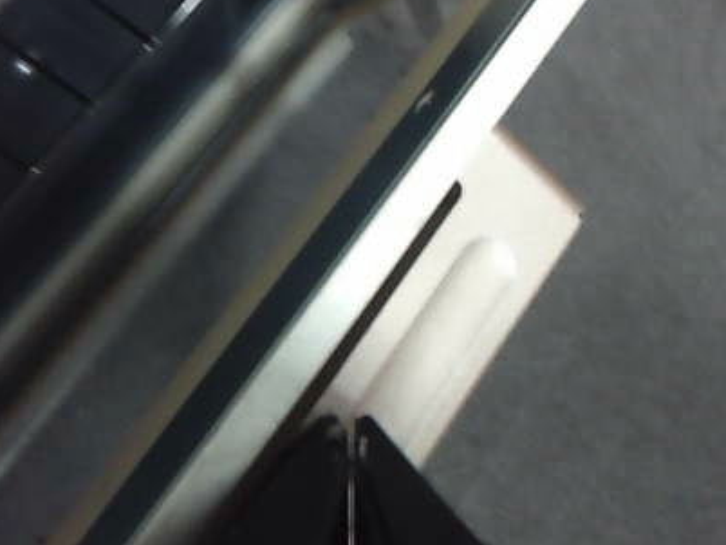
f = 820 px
What depth would a depth sensor at the camera report for the handle near (461,309)?
126 millimetres
Please tell me the depth of the spot at (410,351) as seen from the camera.
123 millimetres
Give the depth of the spot at (398,0) relative to the camera.
236 millimetres
Please report the distance between the lens and the spot at (333,130).
291 millimetres
